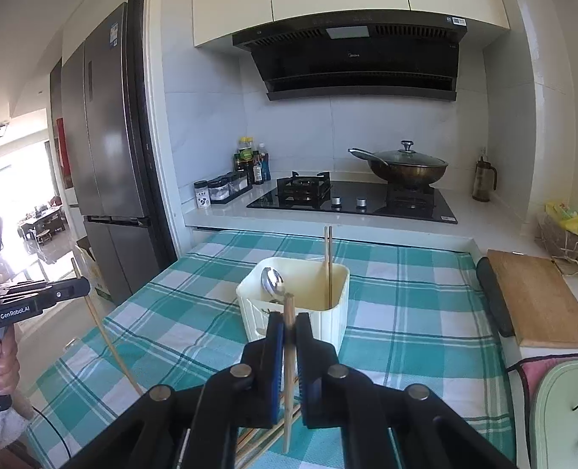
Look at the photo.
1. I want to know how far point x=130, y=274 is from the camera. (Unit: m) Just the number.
1.263
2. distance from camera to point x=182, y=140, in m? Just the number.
0.929
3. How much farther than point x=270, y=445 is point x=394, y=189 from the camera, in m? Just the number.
0.631
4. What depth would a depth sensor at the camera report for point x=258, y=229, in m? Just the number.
0.871
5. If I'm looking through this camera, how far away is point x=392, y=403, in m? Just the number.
0.059
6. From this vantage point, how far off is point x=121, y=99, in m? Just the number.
0.801
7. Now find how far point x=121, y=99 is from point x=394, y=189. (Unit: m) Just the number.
1.137
